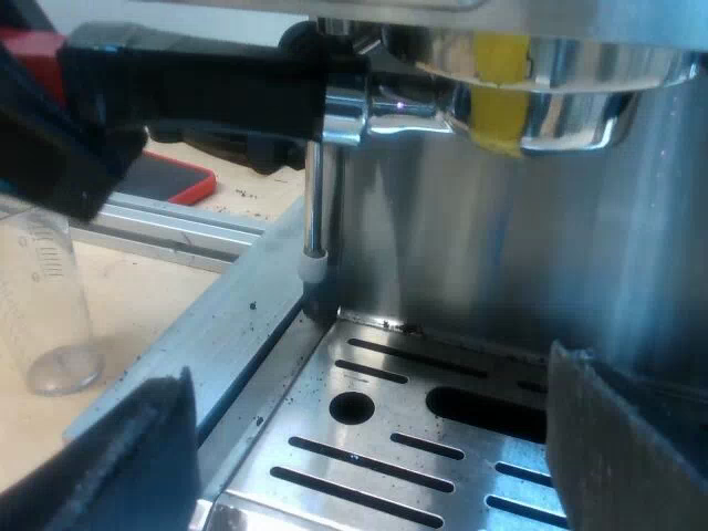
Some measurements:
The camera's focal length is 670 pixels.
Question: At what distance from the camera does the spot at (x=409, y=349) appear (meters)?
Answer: ~0.314 meters

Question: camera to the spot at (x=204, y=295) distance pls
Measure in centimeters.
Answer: ~35.7 centimeters

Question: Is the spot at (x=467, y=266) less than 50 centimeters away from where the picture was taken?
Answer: yes

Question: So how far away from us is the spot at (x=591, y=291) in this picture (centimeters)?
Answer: ~28.5 centimeters

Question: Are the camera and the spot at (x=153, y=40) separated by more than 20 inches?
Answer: no

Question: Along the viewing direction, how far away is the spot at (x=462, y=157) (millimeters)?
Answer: ~275 millimeters

